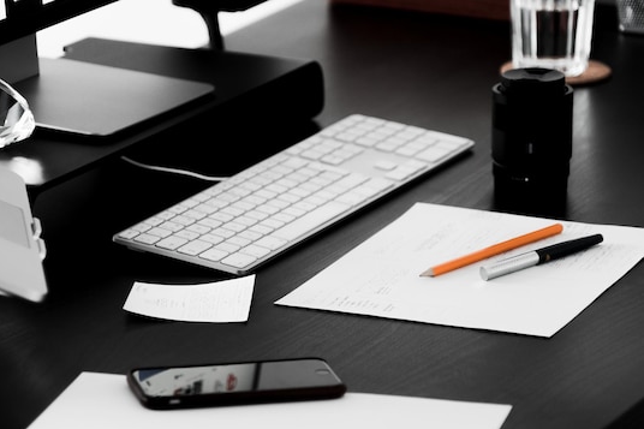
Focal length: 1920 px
Input: distance from camera to the orange pen near (493, 250)?
1) 5 feet 2) 11 feet 3) 2 feet 4) 1 foot
Output: 1
Input: is the smartphone near (236, 382) further away than 8.7 feet from cam
1) Yes 2) No
Output: 2
Input: how far away is the monitor stand near (91, 93) from the camera in this shot
1) 24 feet 2) 49 feet 3) 6 feet 4) 12 feet
Output: 3
Input: Say how far the orange pen near (493, 250) is from the smartphone near (236, 382). No need to be exact.
Output: 1 foot
Input: Tell me the distance from the camera to the camera lens near (531, 138).
1) 11 feet 2) 5 feet 3) 3 feet
Output: 2
Input: camera-to-point (405, 139) minus camera-to-small paper note near (194, 301)?
1) 2 feet 2) 1 foot
Output: 2
Input: How far is point (489, 374) from where the picture was taken?
1) 4 feet 2) 6 feet
Output: 1
Input: Figure out whether point (189, 371) or point (554, 17) is nearer the camera.
1) point (189, 371) 2) point (554, 17)
Output: 1
